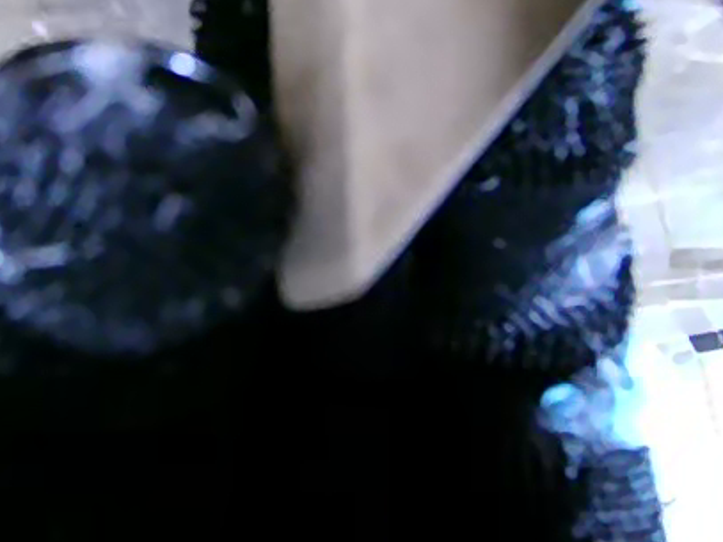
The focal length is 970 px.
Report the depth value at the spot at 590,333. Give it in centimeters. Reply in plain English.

The spot at 590,333 lies at roughly 9.8 cm from the camera.

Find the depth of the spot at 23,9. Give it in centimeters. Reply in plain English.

In camera coordinates, the spot at 23,9 has a depth of 12.7 cm.

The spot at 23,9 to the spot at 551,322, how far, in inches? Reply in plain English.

The distance from the spot at 23,9 to the spot at 551,322 is 3.2 in.

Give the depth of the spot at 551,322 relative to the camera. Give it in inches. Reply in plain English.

Along the camera's viewing axis, the spot at 551,322 is 3.8 in out.

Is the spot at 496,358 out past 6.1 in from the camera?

no

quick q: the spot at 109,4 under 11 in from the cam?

yes

